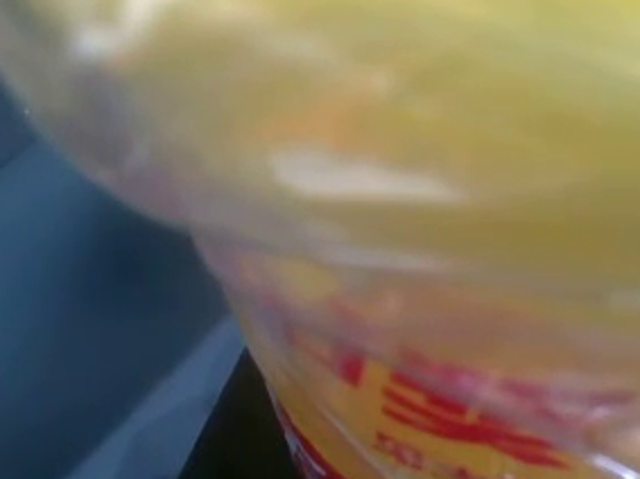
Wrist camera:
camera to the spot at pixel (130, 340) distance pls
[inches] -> 12.1 inches.
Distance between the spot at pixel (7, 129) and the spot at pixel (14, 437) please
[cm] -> 15.1 centimeters.
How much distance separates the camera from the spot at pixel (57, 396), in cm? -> 29.3 centimeters.
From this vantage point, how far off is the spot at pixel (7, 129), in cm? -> 36.2 centimeters.
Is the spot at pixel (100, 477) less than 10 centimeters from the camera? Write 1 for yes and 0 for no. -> 0
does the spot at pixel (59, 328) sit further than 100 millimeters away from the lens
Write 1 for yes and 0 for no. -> 1
